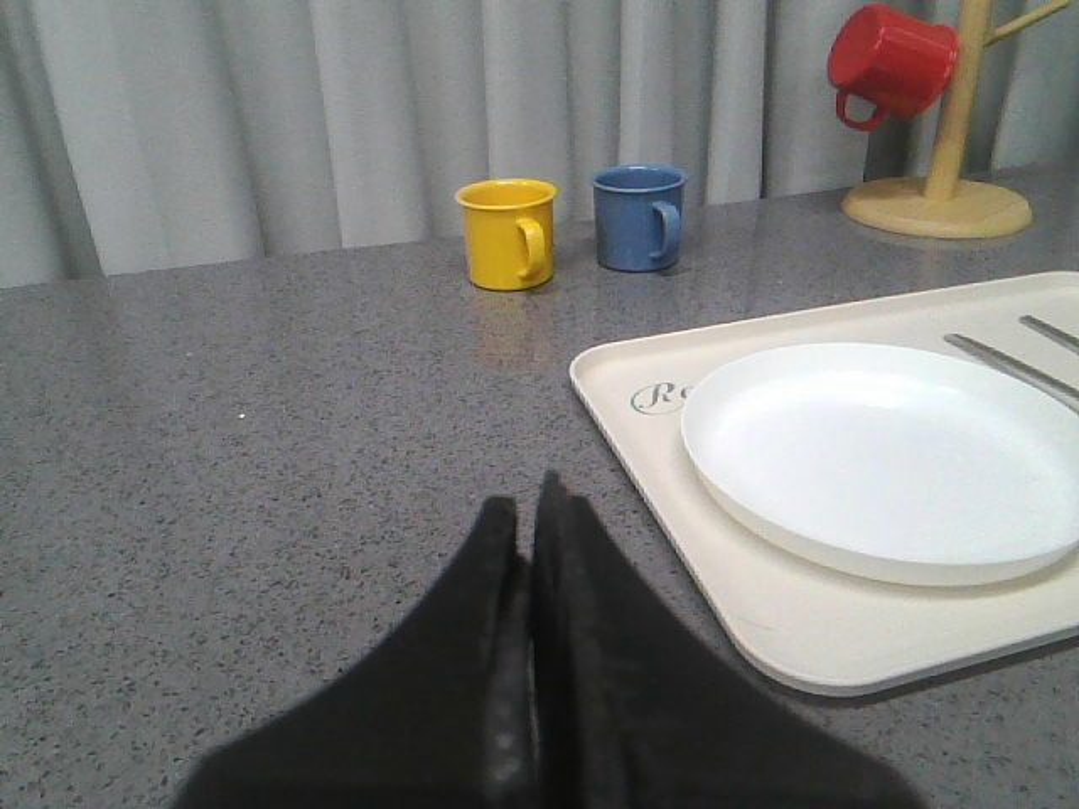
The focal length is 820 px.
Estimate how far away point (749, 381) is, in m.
0.461
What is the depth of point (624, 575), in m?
0.095
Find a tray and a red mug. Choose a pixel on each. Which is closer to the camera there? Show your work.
Tray: pixel (833, 632), depth ≈ 30.9 cm
Red mug: pixel (894, 59), depth ≈ 63.8 cm
Depths: 30.9 < 63.8
Closer: tray
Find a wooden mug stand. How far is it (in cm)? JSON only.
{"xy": [941, 206], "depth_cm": 72.6}
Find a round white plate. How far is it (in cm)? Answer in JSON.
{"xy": [885, 462], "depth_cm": 40.1}
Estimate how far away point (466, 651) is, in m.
0.077
